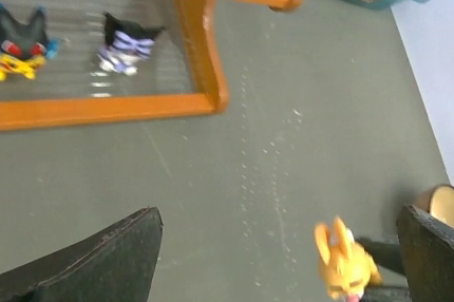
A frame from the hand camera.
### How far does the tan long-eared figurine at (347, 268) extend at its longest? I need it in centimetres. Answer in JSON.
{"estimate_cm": 3.6}

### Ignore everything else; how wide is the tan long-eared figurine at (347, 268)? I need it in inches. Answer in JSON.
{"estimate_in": 0.9}

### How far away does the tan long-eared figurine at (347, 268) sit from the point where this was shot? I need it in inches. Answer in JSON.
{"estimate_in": 7.0}

